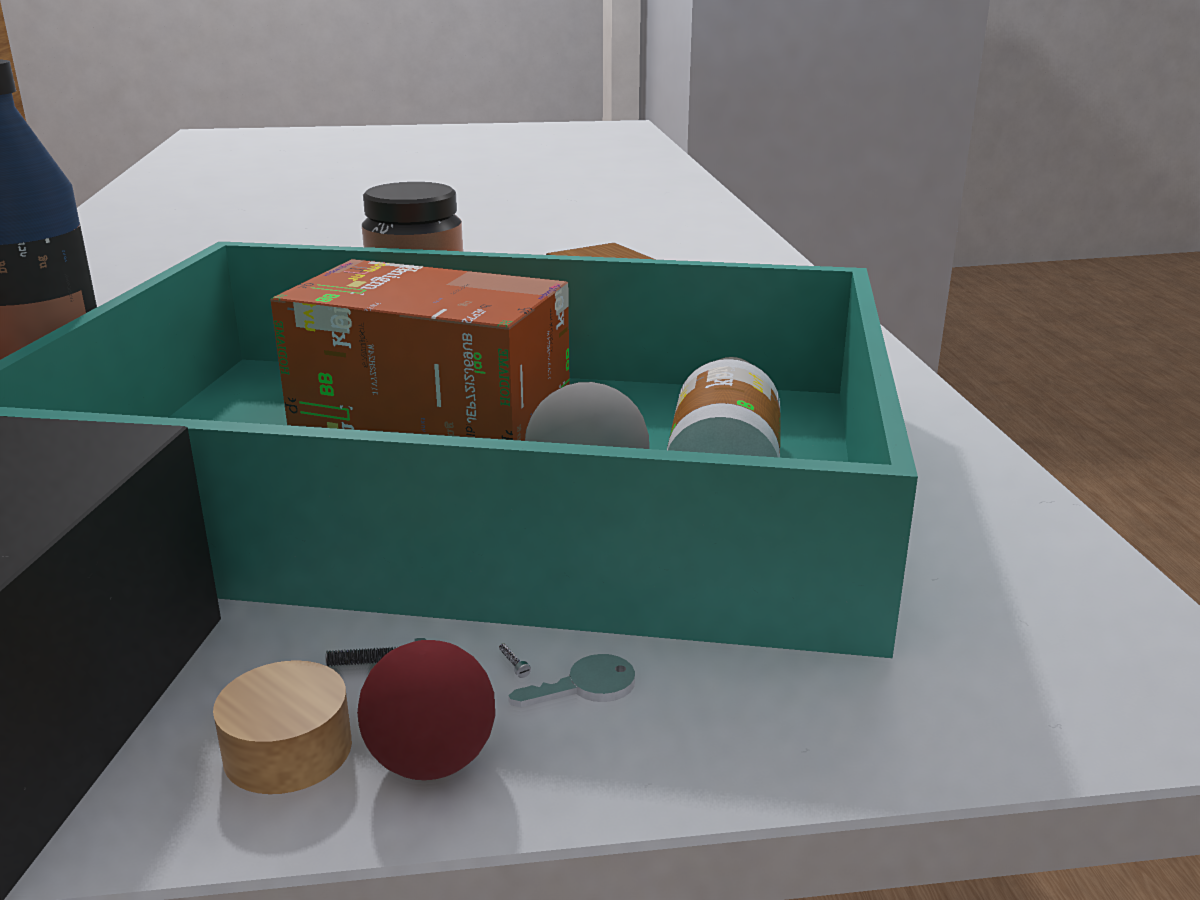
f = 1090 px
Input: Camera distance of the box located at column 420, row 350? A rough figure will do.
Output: 53cm
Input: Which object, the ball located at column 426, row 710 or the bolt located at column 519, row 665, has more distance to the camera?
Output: the bolt
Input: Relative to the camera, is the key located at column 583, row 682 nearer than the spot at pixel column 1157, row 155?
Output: yes
